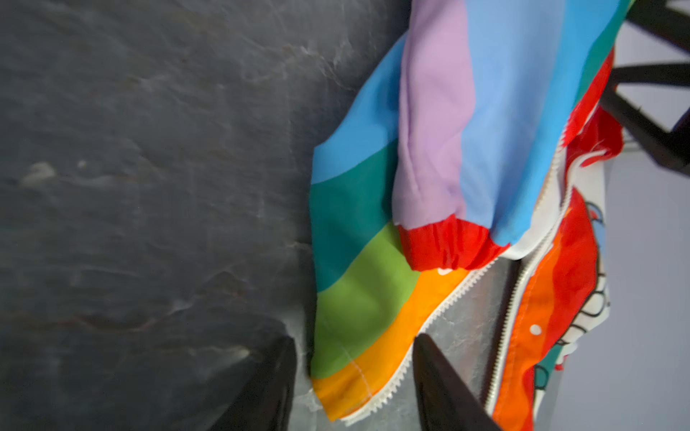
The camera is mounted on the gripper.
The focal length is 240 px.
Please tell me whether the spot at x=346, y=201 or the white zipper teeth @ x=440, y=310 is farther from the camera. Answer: It would be the white zipper teeth @ x=440, y=310.
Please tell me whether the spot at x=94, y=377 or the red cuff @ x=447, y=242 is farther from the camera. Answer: It would be the red cuff @ x=447, y=242.
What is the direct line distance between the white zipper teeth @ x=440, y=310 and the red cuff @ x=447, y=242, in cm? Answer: Approximately 7.5cm.
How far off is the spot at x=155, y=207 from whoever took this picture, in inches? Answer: The camera is 2.7in from the spot at x=155, y=207.
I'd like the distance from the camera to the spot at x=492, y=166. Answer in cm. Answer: That's 10.4cm.
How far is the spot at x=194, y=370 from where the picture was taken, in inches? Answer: Approximately 3.1in.
